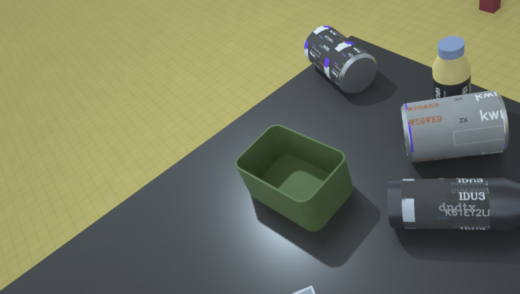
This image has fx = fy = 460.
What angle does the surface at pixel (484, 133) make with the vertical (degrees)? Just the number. 27
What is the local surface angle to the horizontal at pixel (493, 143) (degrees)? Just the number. 86
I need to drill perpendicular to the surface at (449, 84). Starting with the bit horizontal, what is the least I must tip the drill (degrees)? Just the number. 1
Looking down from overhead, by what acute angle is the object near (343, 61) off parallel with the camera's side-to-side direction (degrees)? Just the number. 66
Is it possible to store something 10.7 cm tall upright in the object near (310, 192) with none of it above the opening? no
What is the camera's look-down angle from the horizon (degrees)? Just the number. 42
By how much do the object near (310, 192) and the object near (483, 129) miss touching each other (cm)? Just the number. 7.2
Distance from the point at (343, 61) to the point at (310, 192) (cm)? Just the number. 20.6
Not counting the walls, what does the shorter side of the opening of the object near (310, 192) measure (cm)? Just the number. 8.2
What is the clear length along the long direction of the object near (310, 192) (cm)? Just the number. 12.4
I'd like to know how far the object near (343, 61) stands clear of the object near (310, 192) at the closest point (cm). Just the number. 12.4
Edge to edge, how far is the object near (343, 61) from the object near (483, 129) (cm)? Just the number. 11.4
